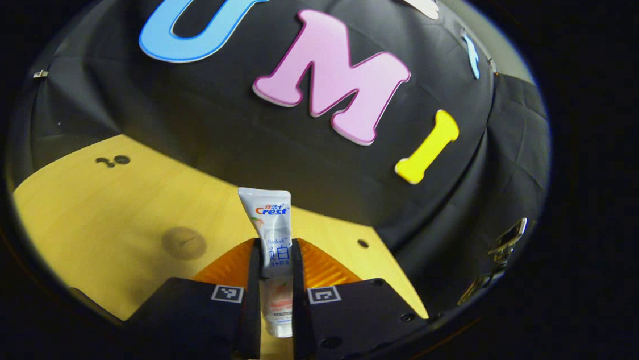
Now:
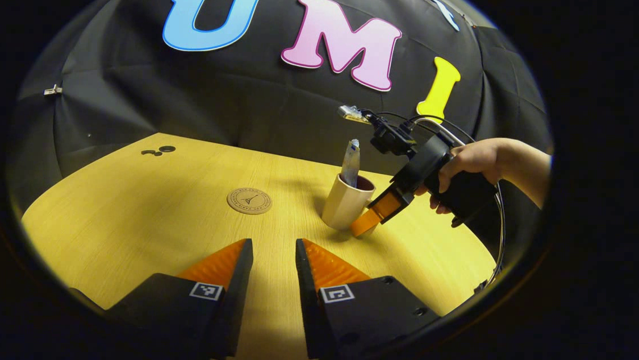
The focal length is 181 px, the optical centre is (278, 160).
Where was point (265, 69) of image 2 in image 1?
[233, 96]
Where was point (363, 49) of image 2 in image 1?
[355, 91]
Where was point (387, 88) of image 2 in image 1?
[368, 141]
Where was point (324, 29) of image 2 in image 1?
[316, 57]
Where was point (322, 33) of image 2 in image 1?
[311, 63]
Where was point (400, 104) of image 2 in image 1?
[379, 160]
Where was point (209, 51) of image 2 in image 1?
[178, 63]
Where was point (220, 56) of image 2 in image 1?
[188, 71]
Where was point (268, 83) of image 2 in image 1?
[233, 112]
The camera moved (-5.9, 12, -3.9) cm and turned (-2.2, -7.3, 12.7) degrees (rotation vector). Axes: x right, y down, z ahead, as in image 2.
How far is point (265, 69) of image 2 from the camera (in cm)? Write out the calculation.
Match in image 1: (233, 96)
Lens distortion: too large to triangulate
Depth ~ 45.0 cm
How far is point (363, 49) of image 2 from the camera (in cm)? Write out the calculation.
Match in image 1: (355, 91)
Lens distortion: too large to triangulate
Depth ~ 40.2 cm
